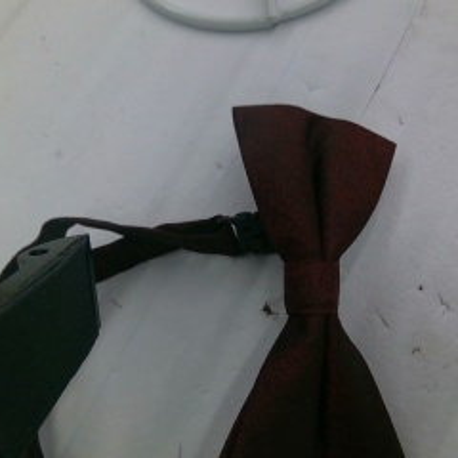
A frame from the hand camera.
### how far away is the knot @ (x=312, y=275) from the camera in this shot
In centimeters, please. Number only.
11.7

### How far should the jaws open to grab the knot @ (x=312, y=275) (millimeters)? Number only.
15

